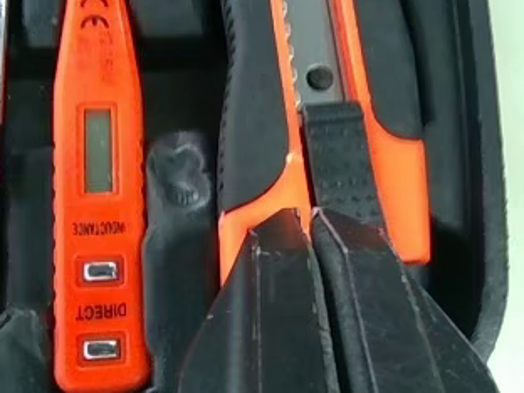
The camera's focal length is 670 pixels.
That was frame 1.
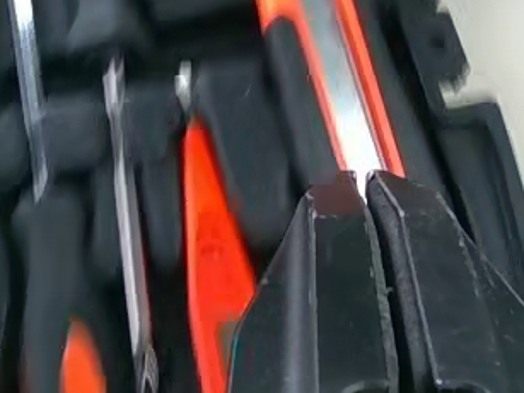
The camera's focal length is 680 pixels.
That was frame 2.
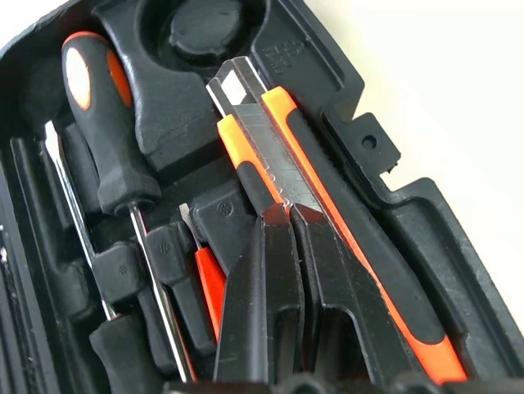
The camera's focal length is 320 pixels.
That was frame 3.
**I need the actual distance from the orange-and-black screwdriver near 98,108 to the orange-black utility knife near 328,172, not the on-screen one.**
It's about 9.6 cm.

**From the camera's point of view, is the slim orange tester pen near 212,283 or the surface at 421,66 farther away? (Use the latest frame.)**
The surface at 421,66 lies farther out.

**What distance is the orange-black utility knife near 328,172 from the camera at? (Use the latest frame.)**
Approximately 10.5 cm.

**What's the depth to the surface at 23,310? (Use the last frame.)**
I'd say 11.5 cm.

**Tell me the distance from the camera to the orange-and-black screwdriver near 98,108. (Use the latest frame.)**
13.0 cm or so.

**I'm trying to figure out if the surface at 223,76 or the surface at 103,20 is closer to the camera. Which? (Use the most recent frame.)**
The surface at 223,76.

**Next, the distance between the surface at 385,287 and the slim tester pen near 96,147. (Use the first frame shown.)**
About 7.4 cm.

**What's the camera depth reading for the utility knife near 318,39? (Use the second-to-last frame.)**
Close to 17.2 cm.

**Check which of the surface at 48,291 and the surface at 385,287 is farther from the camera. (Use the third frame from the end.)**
The surface at 48,291 sits farther back.

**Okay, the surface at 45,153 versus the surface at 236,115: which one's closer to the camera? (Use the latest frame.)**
the surface at 236,115

